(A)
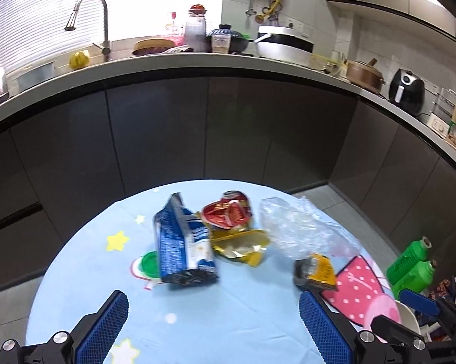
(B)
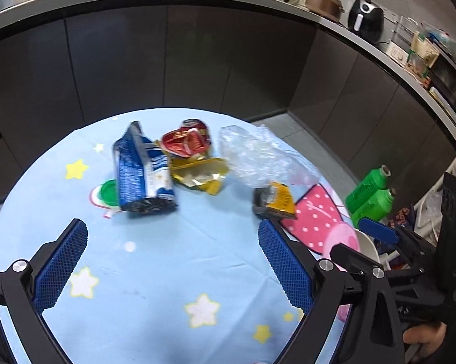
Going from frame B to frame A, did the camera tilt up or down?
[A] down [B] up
B

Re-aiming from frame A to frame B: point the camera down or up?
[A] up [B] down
B

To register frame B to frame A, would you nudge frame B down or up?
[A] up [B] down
B

